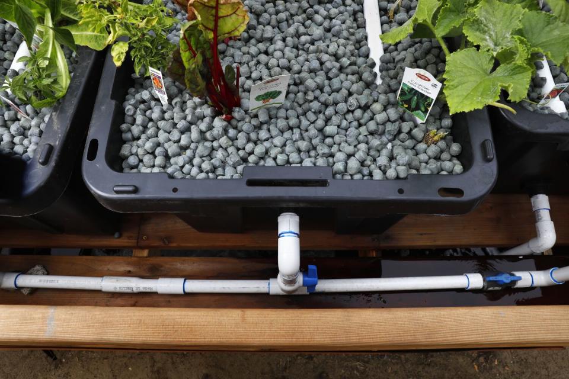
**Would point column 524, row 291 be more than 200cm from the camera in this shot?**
No.

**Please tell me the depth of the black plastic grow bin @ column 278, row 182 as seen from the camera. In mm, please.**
~696mm.

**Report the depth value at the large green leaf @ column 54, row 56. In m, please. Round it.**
~0.74m.

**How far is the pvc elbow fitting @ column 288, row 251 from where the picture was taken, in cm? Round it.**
~70cm.

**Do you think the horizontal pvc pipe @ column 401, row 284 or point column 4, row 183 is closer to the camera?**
Point column 4, row 183.

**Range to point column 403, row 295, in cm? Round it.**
~83cm.

